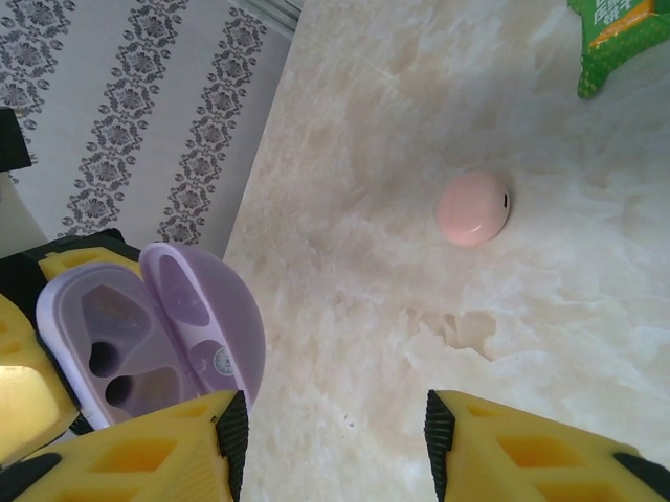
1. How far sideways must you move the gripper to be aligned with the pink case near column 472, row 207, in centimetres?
Right 8.5 cm.
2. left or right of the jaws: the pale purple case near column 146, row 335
Left.
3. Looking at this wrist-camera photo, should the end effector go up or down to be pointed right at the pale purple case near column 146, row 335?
Up.
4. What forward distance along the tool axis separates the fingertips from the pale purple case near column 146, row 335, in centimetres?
About 1.3 cm.
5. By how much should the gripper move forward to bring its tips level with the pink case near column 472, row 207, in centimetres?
About 17.2 cm.
